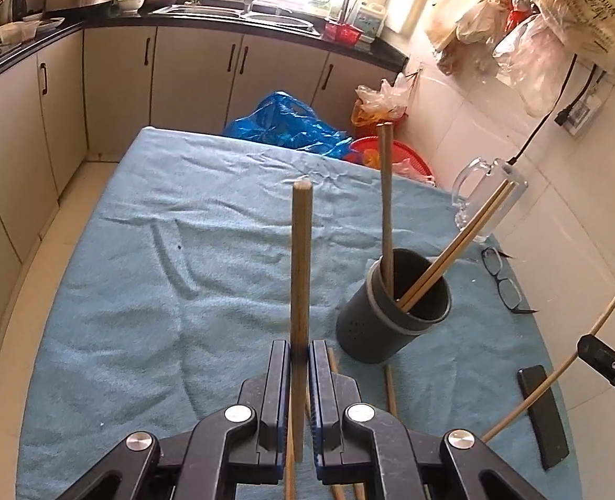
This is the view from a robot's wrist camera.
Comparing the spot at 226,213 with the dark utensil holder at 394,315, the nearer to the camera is the dark utensil holder at 394,315.
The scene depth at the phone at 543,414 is 13 inches.
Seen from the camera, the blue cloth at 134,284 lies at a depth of 12 inches.
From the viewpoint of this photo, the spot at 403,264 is 12 inches away.
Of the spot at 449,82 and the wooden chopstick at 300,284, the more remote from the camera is the spot at 449,82.
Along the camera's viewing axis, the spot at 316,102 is 53 inches out.
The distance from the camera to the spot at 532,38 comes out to 18 inches.
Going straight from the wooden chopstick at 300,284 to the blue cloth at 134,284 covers 10 inches.
